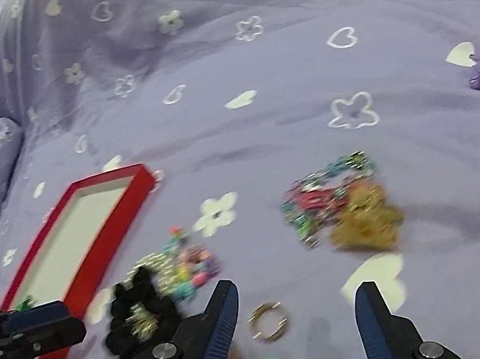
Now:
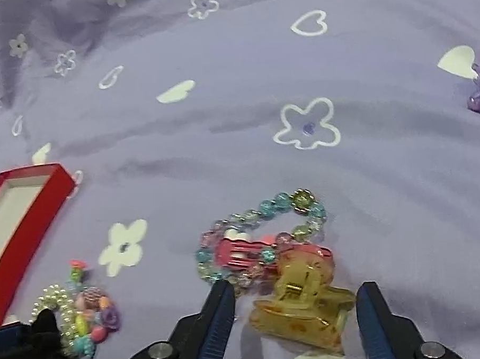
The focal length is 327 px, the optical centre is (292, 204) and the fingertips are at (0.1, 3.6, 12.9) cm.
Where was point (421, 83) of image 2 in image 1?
[434, 74]
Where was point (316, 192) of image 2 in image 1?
[366, 153]
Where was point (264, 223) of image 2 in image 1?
[331, 178]
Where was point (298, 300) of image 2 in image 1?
[364, 216]
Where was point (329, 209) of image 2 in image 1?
[377, 162]
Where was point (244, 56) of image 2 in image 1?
[293, 68]
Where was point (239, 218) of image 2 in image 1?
[313, 177]
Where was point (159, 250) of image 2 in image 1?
[249, 211]
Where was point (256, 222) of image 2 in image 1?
[325, 179]
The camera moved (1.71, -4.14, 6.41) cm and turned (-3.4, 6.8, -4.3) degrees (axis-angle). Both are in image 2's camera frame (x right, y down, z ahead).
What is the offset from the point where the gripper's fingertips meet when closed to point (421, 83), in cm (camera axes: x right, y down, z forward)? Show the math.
In image 1: (434, 74)
Lens distortion: too large to triangulate
Depth by eye ~ 21.3 cm
Right of the camera ~ 9.4 cm
Down from the camera ~ -8.8 cm
From the fingertips = (right, down, depth) - fingertips = (9.4, -8.8, 21.3) - (0.1, 3.6, 12.9) = (9.3, -12.4, 8.4) cm
If I closed now, would that point be between the fingertips? no
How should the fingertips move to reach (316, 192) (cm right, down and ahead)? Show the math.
In image 1: (366, 153)
Lens distortion: small
With the camera's turn undone = (366, 153) rotated by (3.4, -6.8, 4.3) degrees = (331, 138)
Disparity in y = 138 - 192 = -54 px
Pixels from centre = 138 - 204 = -66 px
Depth = (focal length * move down - pixels from centre * move ahead) / disparity = (327 * (-4.14) - (-66) * 6.41) / (-54) = (-1353.78 - (-423.06)) / (-54) = -930.72 / (-54) = 17.2 cm
Right of the camera = (x - centre x) * depth / focal length = (316 - 292) * 17.2 / 327 = 1.3 cm
Down from the camera = (y - centre y) * depth / focal length = (192 - 204) * 17.2 / 327 = -0.6 cm
From the fingertips = (right, down, depth) - fingertips = (1.3, -0.6, 17.2) - (0.1, 3.6, 12.9) = (1.2, -4.2, 4.3) cm
If I closed now, would that point be between the fingertips? no
